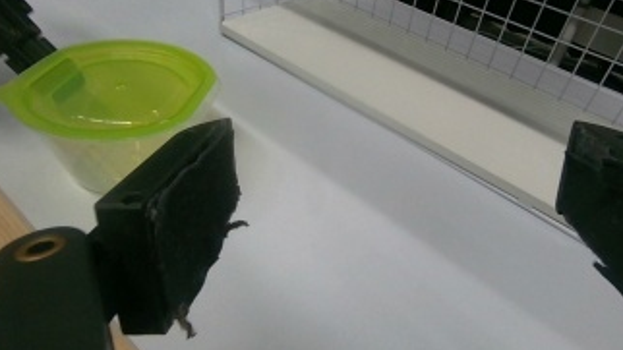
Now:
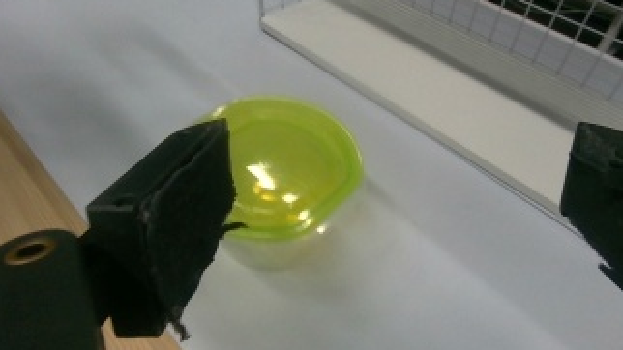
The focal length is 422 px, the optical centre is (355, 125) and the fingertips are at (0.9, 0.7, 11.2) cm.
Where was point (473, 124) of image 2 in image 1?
[437, 120]
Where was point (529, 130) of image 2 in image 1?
[490, 125]
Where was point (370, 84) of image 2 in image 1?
[334, 83]
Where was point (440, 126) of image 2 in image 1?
[406, 121]
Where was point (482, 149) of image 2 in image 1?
[448, 142]
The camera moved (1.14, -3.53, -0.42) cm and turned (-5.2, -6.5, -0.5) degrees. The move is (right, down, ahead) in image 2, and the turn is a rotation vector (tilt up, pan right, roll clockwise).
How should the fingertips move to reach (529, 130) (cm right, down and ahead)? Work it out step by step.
Match in image 1: (490, 125)
Lens distortion: small
With the camera's turn undone = (490, 125) rotated by (5.2, 6.5, 0.5) degrees = (546, 87)
Shift in y = 87 − 130 = -43 px
Pixels from centre = 87 − 125 = -38 px
Depth = (focal length × move down − pixels from centre × move ahead) ÷ shift = (422 × (-3.53) − (-38) × (-0.42)) ÷ (-43) = (-1489.66 − 15.96) ÷ (-43) = -1505.62 ÷ (-43) = 35.0 cm
Right of the camera = (x − centre x) × depth ÷ focal length = (529 − 355) × 35.0 ÷ 422 = 14.4 cm
Down from the camera = (y − centre y) × depth ÷ focal length = (130 − 125) × 35.0 ÷ 422 = 0.4 cm
From the fingertips = (right, down, depth) − fingertips = (14.4, 0.4, 35.0) − (0.9, 0.7, 11.2) = (13.5, -0.3, 23.8) cm
Would closing now pinch that exact spot? no
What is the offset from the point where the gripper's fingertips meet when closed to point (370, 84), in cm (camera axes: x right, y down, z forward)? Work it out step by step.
Match in image 1: (334, 83)
Lens distortion: small
With the camera's turn undone = (334, 83) rotated by (5.2, 6.5, 0.5) degrees = (383, 44)
Shift in y = 44 − 84 = -40 px
Pixels from centre = 44 − 125 = -81 px
Depth = (focal length × move down − pixels from centre × move ahead) ÷ shift = (422 × (-3.53) − (-81) × (-0.42)) ÷ (-40) = (-1489.66 − 34.02) ÷ (-40) = -1523.68 ÷ (-40) = 38.1 cm
Right of the camera = (x − centre x) × depth ÷ focal length = (370 − 355) × 38.1 ÷ 422 = 1.4 cm
Down from the camera = (y − centre y) × depth ÷ focal length = (84 − 125) × 38.1 ÷ 422 = -3.7 cm
From the fingertips = (right, down, depth) − fingertips = (1.4, -3.7, 38.1) − (0.9, 0.7, 11.2) = (0.5, -4.4, 26.9) cm
Would closing now pinch that exact spot? no
